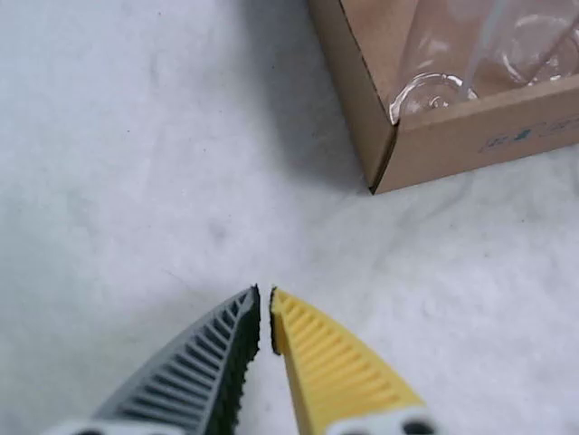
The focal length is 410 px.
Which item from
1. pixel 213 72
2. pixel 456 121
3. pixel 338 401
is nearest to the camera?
pixel 338 401

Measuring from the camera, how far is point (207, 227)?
7.22 inches

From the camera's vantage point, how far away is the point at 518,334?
0.161m

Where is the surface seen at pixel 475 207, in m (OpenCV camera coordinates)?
(0.080, -0.005, 0.178)

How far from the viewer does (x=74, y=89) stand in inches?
8.19

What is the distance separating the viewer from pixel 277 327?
0.120 m

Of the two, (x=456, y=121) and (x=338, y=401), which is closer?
(x=338, y=401)

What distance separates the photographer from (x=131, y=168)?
0.637 ft

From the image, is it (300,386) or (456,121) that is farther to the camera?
(456,121)

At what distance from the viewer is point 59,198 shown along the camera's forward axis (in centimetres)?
19.4

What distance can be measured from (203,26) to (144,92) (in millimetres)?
46

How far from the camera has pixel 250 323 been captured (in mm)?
119

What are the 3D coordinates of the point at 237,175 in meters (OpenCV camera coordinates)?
(-0.025, -0.020, 0.189)

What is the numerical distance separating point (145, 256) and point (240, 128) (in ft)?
0.241

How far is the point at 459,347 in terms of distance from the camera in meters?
0.162

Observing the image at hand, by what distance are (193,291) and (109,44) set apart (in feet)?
0.450

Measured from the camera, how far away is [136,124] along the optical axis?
0.655 feet

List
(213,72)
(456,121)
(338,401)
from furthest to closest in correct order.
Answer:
1. (213,72)
2. (456,121)
3. (338,401)

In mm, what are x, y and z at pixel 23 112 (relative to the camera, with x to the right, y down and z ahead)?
(-136, -54, 208)

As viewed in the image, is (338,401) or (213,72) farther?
(213,72)

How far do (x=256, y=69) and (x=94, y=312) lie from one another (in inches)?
5.33

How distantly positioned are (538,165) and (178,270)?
0.544ft

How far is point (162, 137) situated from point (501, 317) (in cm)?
16.9
